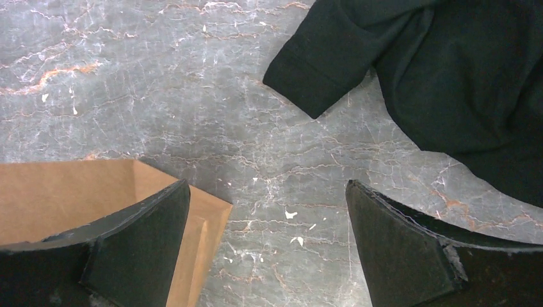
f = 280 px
(1) Identify whether the black cloth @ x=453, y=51 is left or right of the gripper in the image.
Solution: right
(2) how far forward must the claw go to be level with the black cloth
(Unit: centimetres) Roughly is fine. Just the number.
Solution: 9
